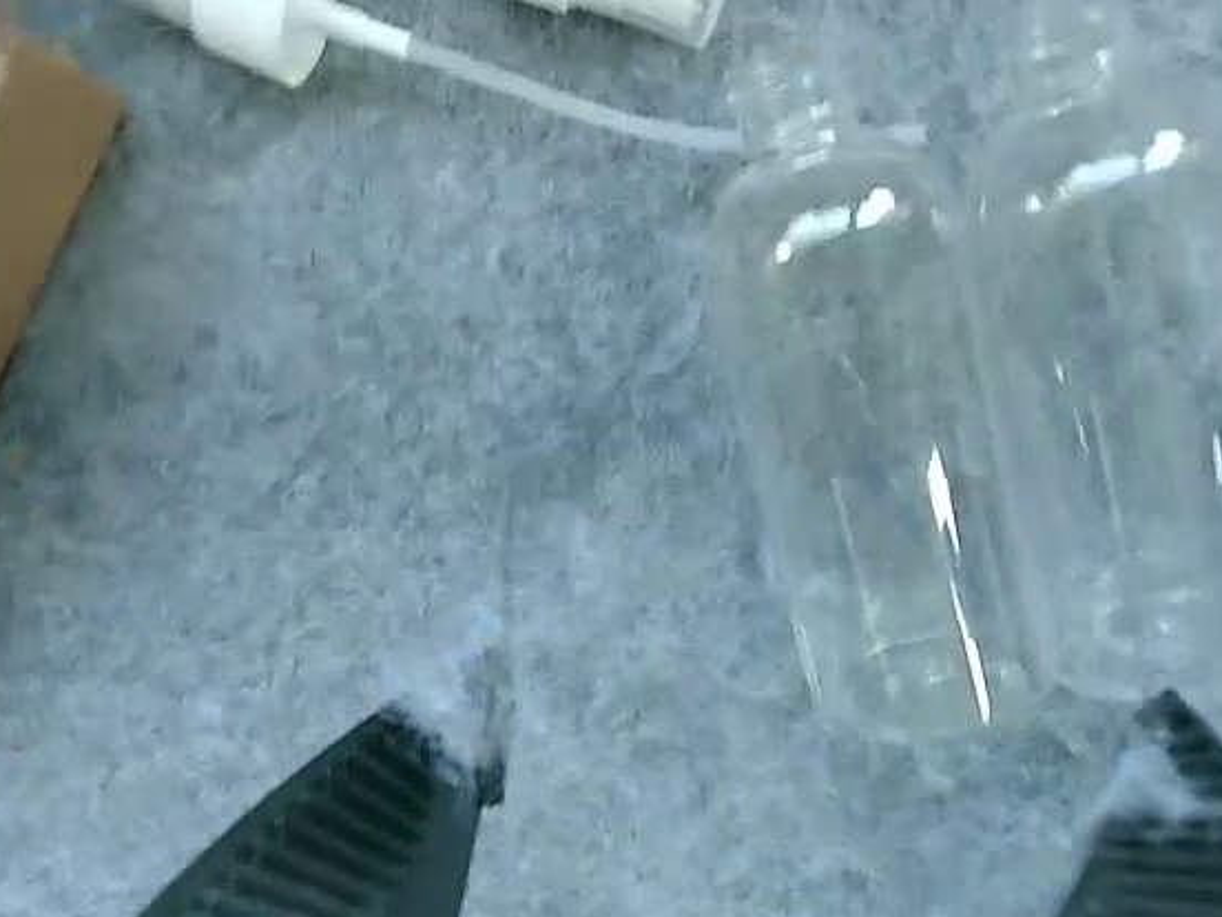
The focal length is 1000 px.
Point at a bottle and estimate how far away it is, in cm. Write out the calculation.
Pixel: (837, 308)
Opposite edges: (797, 58), (915, 737)
Span in pixels = √((915 − 797)² + (737 − 58)²) = 689 px
Real span ≈ 13.0 cm
Distance from the camera = focal length × real span ÷ span in pixels = 1000 × 13.0 ÷ 689 = 18.9 cm
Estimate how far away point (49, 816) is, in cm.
21.8
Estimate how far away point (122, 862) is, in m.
0.220
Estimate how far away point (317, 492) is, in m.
0.198
